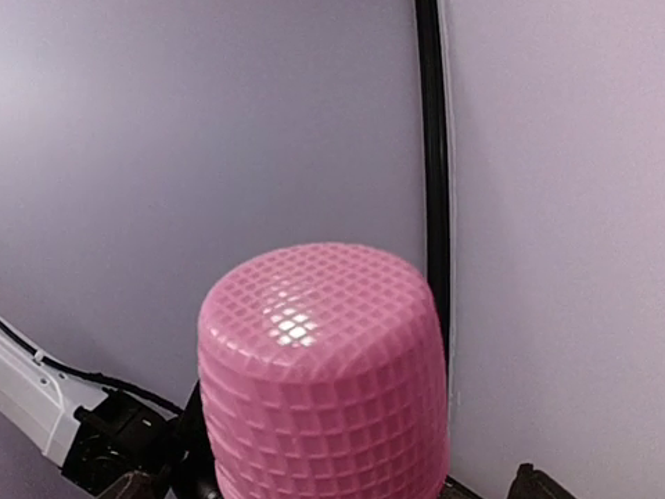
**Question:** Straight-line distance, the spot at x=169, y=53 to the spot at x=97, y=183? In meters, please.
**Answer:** 0.211 meters

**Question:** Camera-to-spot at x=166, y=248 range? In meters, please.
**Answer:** 0.629 meters

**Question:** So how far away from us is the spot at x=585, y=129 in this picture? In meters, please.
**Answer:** 0.528 meters

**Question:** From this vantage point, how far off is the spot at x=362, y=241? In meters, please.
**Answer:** 0.759 meters

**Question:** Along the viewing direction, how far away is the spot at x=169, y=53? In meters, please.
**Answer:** 0.614 meters

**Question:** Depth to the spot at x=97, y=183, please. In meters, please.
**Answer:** 0.585 meters

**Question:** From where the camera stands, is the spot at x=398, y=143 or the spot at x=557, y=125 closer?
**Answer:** The spot at x=557, y=125

